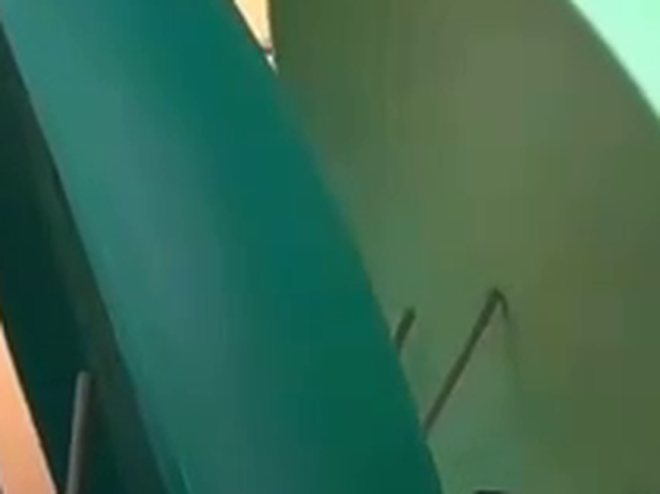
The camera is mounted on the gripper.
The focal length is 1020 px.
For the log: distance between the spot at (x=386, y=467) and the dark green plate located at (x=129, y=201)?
32mm
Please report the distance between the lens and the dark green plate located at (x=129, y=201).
82mm
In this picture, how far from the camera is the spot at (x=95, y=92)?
85mm
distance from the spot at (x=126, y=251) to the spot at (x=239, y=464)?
19mm
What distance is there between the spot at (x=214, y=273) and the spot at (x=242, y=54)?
23mm
